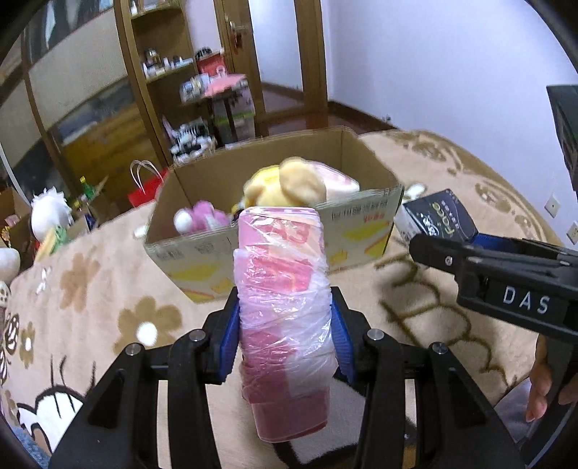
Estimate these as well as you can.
Which object, the pink roll seen at (284, 317) or the spot at (356, 111), has more distance to the camera? -> the spot at (356, 111)
Let me know the depth of the spot at (431, 130). Roughly is fine. -> around 1090 millimetres
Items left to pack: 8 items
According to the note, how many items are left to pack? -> 8 items
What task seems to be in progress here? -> Items seem to be being moved into or out of an open box using grippers.
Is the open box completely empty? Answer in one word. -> No
For this image, determine the depth of the spot at (307, 115). Roughly is fine. -> around 1893 millimetres
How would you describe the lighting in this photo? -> The scene is brightly and fairly evenly lit, so the main objects are easy to see.
